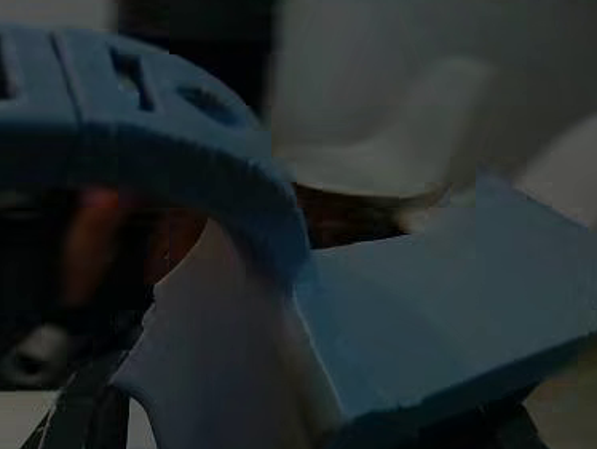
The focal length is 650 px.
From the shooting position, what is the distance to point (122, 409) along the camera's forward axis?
9.1 centimetres

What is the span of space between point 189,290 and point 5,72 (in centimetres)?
3.7

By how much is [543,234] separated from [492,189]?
13mm

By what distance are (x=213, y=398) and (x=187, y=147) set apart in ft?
0.111

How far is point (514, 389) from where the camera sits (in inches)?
3.22

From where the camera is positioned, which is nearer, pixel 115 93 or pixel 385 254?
pixel 115 93

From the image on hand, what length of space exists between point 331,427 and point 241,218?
22mm

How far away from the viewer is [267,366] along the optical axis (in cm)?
7.1

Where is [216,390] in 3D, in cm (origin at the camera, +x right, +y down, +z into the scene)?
(-1.0, 2.0, 7.8)

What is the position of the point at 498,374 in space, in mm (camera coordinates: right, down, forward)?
(23, 17, 77)

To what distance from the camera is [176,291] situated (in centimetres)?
8.7

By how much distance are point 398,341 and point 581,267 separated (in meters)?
0.040

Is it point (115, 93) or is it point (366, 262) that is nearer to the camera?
point (115, 93)

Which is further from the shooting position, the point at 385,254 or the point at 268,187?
the point at 385,254

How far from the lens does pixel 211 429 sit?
0.078m

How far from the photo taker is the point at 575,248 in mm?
104

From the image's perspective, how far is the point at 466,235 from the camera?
100 millimetres

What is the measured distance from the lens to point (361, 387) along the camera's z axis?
6.5 centimetres

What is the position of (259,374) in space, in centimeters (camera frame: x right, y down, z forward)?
(-0.4, 1.7, 7.2)

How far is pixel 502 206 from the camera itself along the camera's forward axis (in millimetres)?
109
